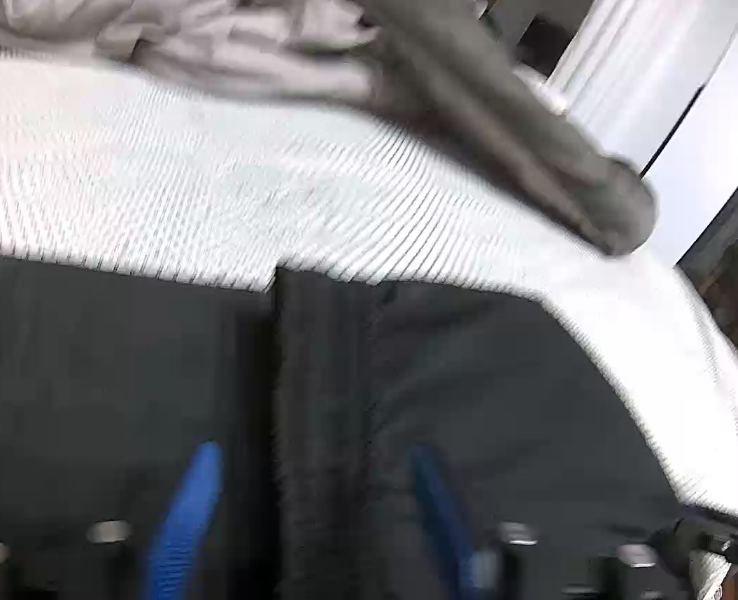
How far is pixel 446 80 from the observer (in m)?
0.630

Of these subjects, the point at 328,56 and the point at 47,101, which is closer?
the point at 47,101

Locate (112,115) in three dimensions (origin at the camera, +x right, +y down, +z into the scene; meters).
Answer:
(-0.275, -0.216, 0.386)

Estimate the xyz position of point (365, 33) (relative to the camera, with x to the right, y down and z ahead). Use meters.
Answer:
(0.008, -0.430, 0.598)

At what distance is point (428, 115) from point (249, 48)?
0.328 m

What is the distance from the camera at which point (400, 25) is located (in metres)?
0.601

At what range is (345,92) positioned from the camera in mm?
620

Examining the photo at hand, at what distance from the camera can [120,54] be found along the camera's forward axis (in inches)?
18.29

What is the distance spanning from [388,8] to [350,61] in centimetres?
12.6

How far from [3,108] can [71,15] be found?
20.6cm

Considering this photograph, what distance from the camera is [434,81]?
0.638m

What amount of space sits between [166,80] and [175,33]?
0.239 feet

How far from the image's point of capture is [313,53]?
1.891 feet

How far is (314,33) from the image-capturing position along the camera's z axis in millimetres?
557

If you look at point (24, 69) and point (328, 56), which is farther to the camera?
point (328, 56)

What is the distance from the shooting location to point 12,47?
0.372 metres

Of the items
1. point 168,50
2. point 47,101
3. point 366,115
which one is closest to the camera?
point 47,101
